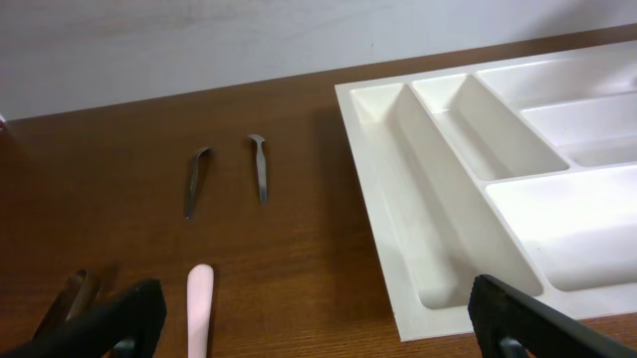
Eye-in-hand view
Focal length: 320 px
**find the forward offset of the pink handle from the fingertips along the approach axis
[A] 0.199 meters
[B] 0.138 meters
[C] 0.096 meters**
[B] 0.138 meters

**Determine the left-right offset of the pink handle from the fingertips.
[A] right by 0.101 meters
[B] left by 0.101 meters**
[B] left by 0.101 meters

